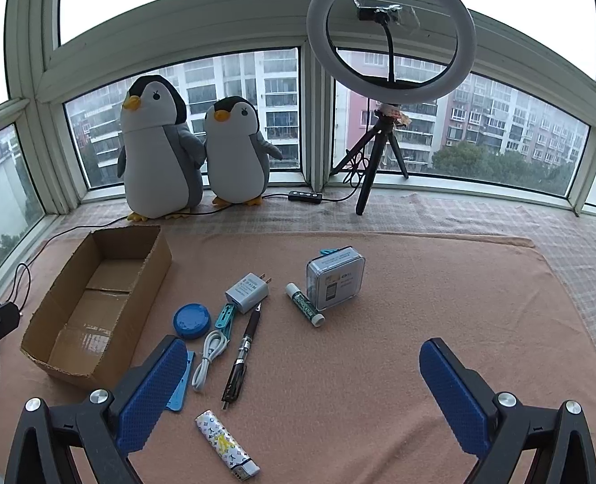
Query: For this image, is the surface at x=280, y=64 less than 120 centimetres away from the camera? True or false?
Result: True
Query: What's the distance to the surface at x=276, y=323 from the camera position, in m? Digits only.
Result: 0.336
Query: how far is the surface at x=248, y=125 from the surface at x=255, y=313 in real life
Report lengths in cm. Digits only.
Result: 33.2
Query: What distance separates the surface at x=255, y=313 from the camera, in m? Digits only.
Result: 0.339
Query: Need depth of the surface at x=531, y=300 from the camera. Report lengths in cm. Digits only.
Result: 33.4
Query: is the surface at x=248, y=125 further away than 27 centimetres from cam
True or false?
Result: True
